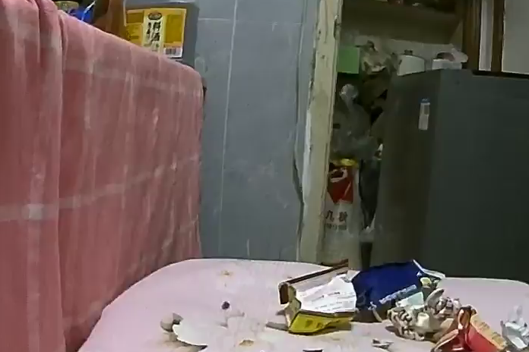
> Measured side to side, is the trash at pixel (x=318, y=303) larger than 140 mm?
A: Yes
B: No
B
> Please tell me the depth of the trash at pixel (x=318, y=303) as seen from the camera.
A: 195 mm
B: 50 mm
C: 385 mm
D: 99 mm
C
